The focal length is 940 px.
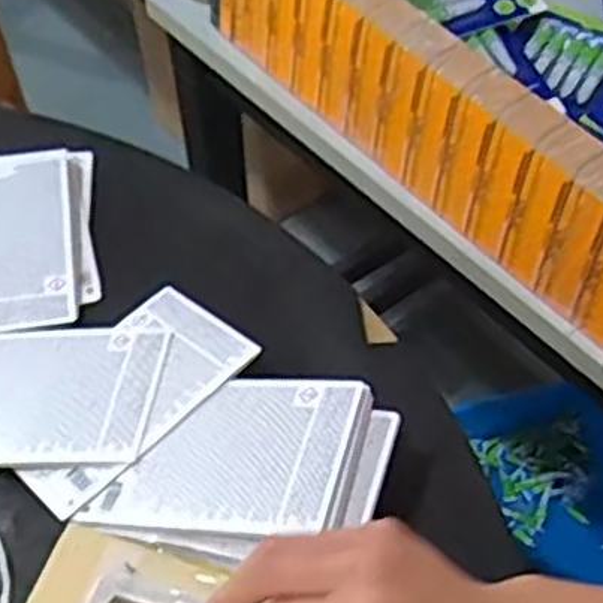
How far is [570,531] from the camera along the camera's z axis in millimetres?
1442

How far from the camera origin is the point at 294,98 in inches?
34.74

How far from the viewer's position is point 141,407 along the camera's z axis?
2.052ft

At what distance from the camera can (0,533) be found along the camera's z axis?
0.602 metres

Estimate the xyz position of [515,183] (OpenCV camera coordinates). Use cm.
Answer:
(15.9, -8.6, 69.5)

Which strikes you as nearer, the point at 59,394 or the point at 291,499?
the point at 291,499

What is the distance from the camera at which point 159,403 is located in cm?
62.6

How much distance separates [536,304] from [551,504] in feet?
2.732

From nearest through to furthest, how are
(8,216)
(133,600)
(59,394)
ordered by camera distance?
(133,600) → (59,394) → (8,216)

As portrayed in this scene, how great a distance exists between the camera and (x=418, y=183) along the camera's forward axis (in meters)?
0.788

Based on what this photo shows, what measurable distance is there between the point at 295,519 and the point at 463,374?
44.97 inches

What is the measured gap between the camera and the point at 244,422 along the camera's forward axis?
59.9 centimetres

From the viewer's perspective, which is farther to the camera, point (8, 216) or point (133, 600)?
point (8, 216)

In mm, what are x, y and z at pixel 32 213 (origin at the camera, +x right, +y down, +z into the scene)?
(-210, -67, 760)

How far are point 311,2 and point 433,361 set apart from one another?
3.092 ft

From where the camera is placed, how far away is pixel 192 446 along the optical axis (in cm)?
59.8

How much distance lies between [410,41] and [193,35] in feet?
0.979

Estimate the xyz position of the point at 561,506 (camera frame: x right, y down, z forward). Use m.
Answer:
(0.419, 0.330, 1.455)

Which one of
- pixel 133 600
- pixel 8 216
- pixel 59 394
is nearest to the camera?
pixel 133 600

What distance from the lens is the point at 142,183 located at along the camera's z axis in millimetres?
815

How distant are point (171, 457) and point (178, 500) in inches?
1.32

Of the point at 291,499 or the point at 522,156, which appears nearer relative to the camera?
the point at 291,499

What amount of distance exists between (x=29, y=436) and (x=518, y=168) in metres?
0.392
